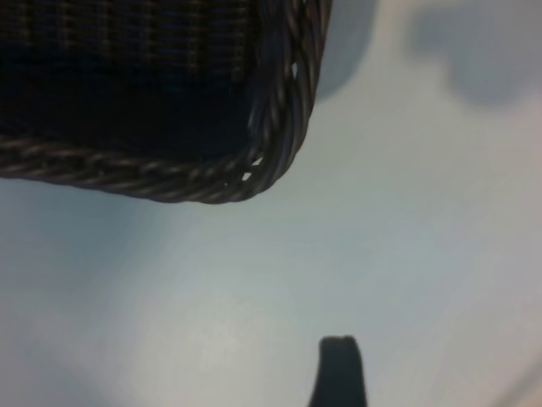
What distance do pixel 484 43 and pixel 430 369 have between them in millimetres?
171

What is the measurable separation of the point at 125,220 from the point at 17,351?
0.322 ft

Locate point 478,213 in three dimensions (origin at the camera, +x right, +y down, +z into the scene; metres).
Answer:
(0.107, 0.005, 0.267)

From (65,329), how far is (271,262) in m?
0.123

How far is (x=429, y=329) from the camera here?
0.894 ft

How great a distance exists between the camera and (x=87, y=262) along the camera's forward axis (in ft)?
0.933

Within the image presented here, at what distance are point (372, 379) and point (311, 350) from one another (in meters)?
0.035

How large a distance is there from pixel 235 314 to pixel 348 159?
4.10 inches

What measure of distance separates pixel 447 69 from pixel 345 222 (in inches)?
3.69

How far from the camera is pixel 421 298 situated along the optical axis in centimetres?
27.2

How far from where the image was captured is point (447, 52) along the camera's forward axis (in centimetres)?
26.4

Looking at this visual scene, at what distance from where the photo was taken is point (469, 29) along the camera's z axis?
262mm

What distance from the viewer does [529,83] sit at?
26.2cm

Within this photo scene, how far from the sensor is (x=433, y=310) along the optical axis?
0.272 metres

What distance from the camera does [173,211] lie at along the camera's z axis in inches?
10.98

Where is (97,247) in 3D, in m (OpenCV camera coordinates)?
(-0.096, 0.024, 0.283)

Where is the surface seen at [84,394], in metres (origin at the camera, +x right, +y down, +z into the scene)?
(-0.105, 0.107, 0.288)

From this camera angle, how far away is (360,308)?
274 mm
